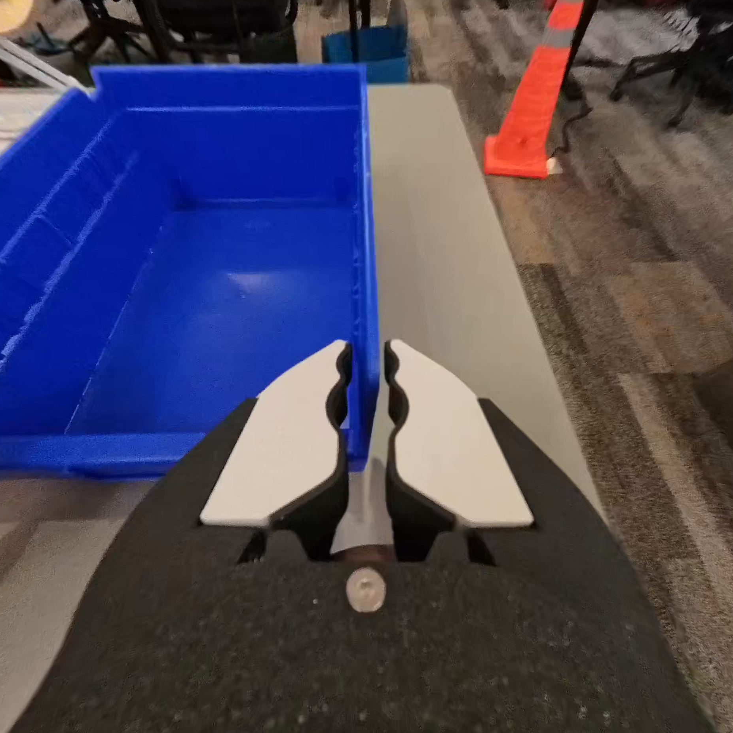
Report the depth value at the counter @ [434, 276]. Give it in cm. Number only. 27.9
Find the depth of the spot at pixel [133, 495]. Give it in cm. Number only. 19.0
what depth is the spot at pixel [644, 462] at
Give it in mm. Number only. 866
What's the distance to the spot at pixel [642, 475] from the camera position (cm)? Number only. 84.9
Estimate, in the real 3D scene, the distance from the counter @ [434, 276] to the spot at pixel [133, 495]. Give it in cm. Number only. 26.6
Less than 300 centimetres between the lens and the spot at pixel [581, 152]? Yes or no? yes
